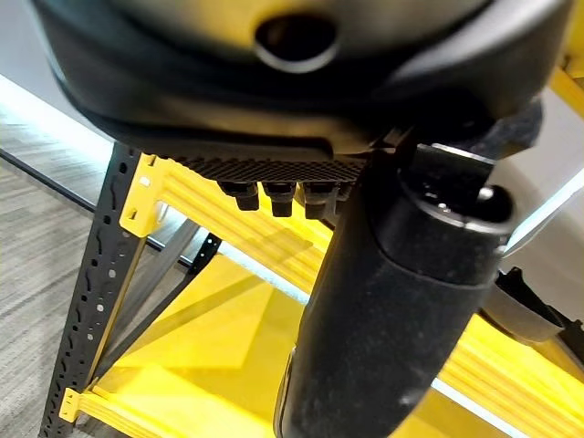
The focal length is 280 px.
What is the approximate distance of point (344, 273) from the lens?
0.071 metres

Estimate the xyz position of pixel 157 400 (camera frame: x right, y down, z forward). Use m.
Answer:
(-0.239, 0.274, 0.451)

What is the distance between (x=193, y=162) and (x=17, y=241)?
3.509 ft

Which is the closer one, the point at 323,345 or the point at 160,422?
the point at 323,345

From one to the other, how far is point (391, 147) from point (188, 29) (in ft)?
0.141

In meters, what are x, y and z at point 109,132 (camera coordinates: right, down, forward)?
(-0.040, -0.020, 0.057)

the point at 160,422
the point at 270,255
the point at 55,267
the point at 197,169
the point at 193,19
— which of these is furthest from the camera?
the point at 55,267

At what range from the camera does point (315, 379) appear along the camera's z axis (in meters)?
0.085

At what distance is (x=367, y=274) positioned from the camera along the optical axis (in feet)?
0.214

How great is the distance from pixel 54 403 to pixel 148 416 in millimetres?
176

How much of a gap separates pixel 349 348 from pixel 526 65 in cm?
7.0

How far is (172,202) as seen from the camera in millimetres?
273

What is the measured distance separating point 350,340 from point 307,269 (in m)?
0.185

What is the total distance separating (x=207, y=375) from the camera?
1.626 ft

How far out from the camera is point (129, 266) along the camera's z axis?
1.125 feet

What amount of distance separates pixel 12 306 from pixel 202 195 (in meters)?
0.748

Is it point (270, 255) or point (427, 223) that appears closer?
point (427, 223)

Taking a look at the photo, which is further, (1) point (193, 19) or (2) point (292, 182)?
(2) point (292, 182)

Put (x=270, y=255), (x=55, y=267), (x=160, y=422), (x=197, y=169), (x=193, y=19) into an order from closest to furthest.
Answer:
1. (x=193, y=19)
2. (x=197, y=169)
3. (x=270, y=255)
4. (x=160, y=422)
5. (x=55, y=267)

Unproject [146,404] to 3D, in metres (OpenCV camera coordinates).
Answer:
(-0.259, 0.284, 0.455)

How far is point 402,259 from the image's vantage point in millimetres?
59

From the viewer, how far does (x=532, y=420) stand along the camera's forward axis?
27.5cm

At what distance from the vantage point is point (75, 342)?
16.39 inches
